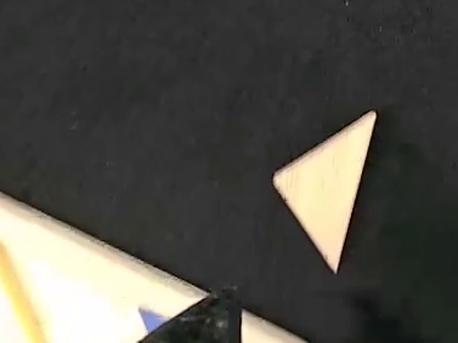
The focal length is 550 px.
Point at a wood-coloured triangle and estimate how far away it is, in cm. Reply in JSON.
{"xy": [327, 186], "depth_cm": 16.1}
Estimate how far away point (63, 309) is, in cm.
18.2
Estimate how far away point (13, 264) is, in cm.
17.7
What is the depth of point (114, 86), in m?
0.165
